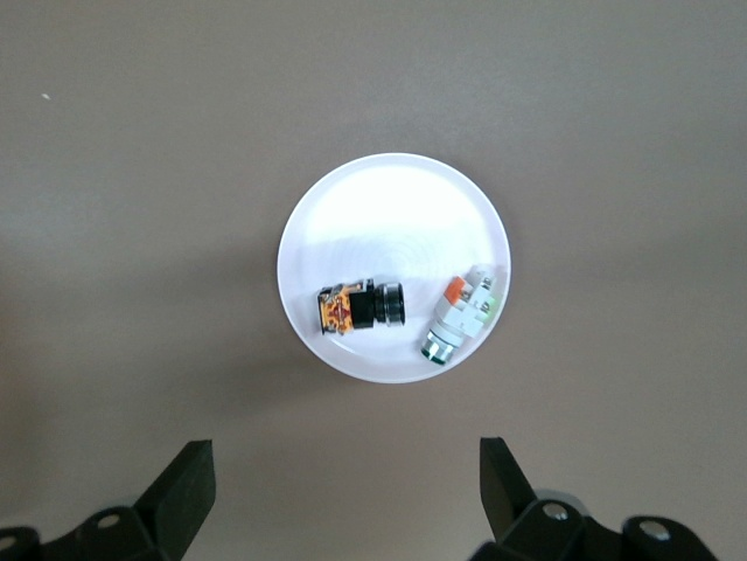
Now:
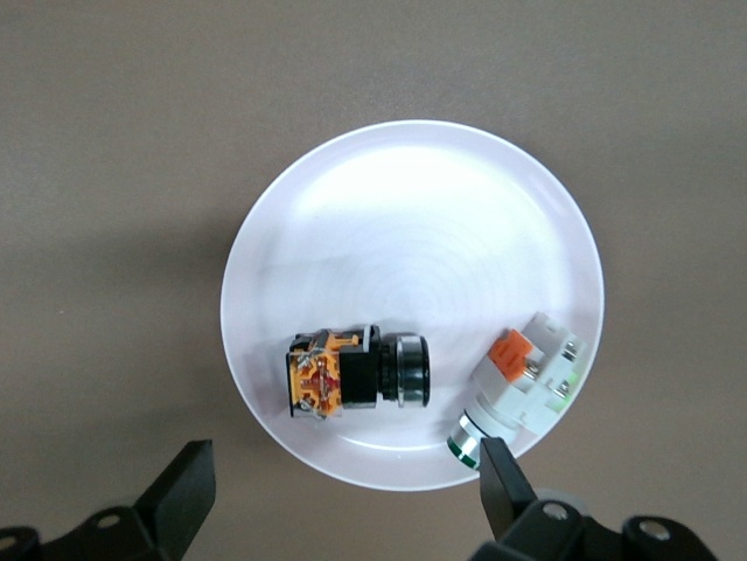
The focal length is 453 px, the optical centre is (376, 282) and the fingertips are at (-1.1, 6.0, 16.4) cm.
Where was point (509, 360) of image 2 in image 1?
[453, 293]
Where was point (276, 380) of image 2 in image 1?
[312, 315]
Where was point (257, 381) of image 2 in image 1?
[301, 317]
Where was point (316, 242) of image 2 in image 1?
[331, 230]
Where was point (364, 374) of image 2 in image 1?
[364, 306]
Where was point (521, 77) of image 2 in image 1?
[449, 121]
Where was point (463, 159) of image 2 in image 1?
[416, 173]
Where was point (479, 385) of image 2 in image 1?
[437, 311]
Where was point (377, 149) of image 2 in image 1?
[364, 171]
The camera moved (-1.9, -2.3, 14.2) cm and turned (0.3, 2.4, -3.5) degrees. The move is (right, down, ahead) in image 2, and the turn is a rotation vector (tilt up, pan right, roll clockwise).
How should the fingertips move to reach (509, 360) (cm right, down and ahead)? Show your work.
Match in image 1: (453, 293)
Lens distortion: small
With the camera's turn undone = (453, 293) rotated by (-0.3, -2.4, 3.5) degrees = (433, 299)
Shift in x = 433 - 509 = -76 px
Pixels from centre = 433 - 376 = 57 px
Depth = (focal length * move right - pixels from centre * move ahead) / shift = (453 * (-1.9) - 57 * 14.2) / (-76) = (-860.7 - 809.4) / (-76) = -1670.1 / (-76) = 22.0 cm
Right of the camera = (x - centre x) * depth / focal length = (509 - 376) * 22.0 / 453 = 6.5 cm
Down from the camera = (y - centre y) * depth / focal length = (360 - 282) * 22.0 / 453 = 3.8 cm
From the fingertips = (right, down, depth) - fingertips = (6.5, 3.8, 22.0) - (-1.1, 6.0, 16.4) = (7.6, -2.2, 5.6) cm
Between the fingers? no
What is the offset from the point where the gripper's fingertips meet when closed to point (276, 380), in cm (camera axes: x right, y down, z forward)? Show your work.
Match in image 1: (312, 315)
Lens distortion: small
With the camera's turn undone = (312, 315) rotated by (-0.3, -2.4, 3.5) degrees = (291, 313)
Shift in y = 313 - 380 = -67 px
Pixels from centre = 313 - 282 = 31 px
Depth = (focal length * move down - pixels from centre * move ahead) / shift = (453 * (-2.3) - 31 * 14.2) / (-67) = (-1041.9 - 440.2) / (-67) = -1482.1 / (-67) = 22.1 cm
Right of the camera = (x - centre x) * depth / focal length = (276 - 376) * 22.1 / 453 = -4.9 cm
Down from the camera = (y - centre y) * depth / focal length = (380 - 282) * 22.1 / 453 = 4.8 cm
From the fingertips = (right, down, depth) - fingertips = (-4.9, 4.8, 22.1) - (-1.1, 6.0, 16.4) = (-3.8, -1.2, 5.7) cm
Between the fingers? no
